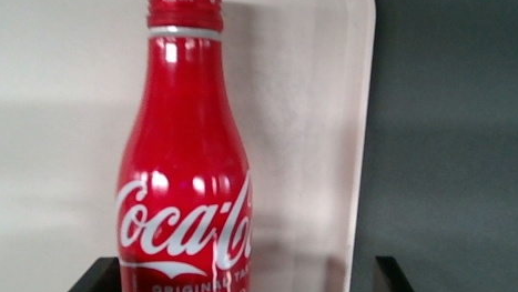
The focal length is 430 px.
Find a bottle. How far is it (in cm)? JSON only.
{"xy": [184, 185], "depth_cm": 13.5}
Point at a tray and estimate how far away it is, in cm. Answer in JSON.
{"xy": [10, 72], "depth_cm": 19.6}
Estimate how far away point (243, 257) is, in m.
0.148
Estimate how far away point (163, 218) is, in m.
0.134
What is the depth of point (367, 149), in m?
0.201
